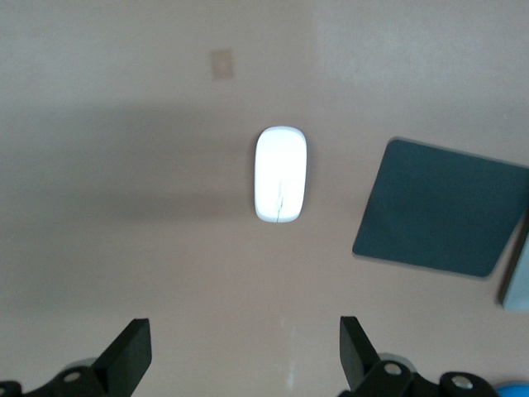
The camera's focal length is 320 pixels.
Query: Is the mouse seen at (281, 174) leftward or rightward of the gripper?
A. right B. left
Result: A
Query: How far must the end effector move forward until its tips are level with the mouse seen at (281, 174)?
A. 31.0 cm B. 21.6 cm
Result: B
